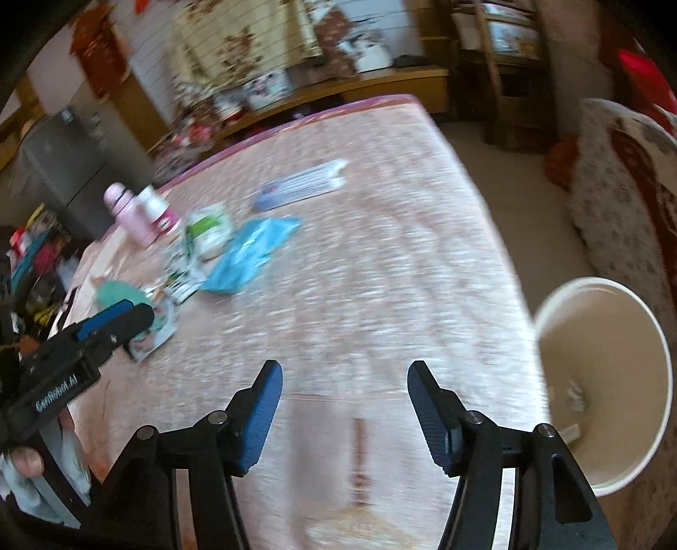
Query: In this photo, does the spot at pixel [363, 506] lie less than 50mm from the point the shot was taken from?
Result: No
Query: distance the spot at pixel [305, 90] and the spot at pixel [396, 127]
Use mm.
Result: 1149mm
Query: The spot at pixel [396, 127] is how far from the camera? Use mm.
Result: 382mm
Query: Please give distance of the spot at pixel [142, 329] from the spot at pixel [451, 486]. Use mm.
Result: 229mm
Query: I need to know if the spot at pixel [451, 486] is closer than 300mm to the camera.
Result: Yes
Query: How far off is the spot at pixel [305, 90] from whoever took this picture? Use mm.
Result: 1092mm
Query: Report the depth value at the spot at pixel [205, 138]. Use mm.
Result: 1130mm
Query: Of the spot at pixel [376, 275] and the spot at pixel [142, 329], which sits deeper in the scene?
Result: The spot at pixel [376, 275]
